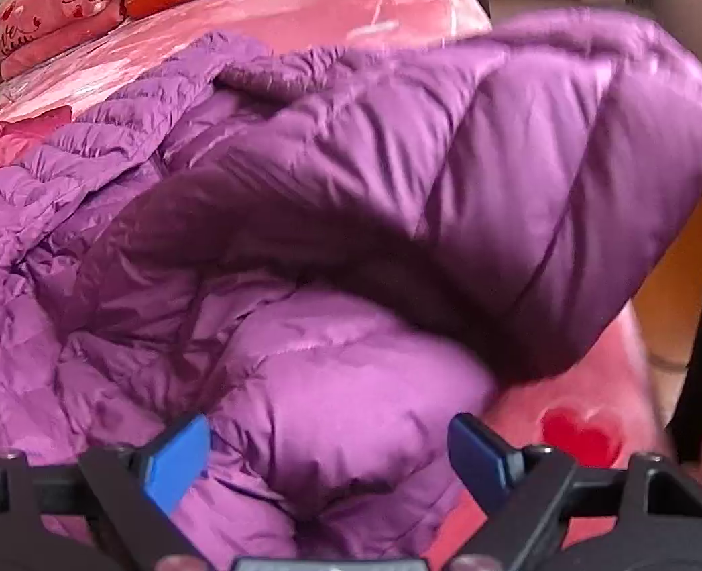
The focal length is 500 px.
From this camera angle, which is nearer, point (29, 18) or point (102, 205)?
point (102, 205)

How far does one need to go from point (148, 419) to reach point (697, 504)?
0.226 m

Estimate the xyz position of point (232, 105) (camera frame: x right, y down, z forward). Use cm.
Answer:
(-11.4, -17.7, 46.3)

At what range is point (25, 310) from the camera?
28.9 centimetres

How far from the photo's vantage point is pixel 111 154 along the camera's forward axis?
15.73 inches

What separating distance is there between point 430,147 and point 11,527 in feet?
0.585

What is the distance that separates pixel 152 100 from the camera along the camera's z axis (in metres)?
0.453

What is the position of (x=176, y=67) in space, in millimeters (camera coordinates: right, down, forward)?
(-192, -245, 503)

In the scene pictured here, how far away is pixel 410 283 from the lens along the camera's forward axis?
20.8 centimetres

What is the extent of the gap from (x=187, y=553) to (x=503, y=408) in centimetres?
18.5

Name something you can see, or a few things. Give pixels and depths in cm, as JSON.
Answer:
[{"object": "pink bed", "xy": [374, 16], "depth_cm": 73.2}]

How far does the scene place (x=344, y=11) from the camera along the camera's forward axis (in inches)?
31.45

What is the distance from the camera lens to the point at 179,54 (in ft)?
1.738

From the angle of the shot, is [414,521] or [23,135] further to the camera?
[23,135]

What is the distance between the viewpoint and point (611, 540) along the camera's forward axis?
0.202 ft

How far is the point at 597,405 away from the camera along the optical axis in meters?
0.210

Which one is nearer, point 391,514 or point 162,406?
point 391,514

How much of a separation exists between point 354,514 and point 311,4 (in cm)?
98.3
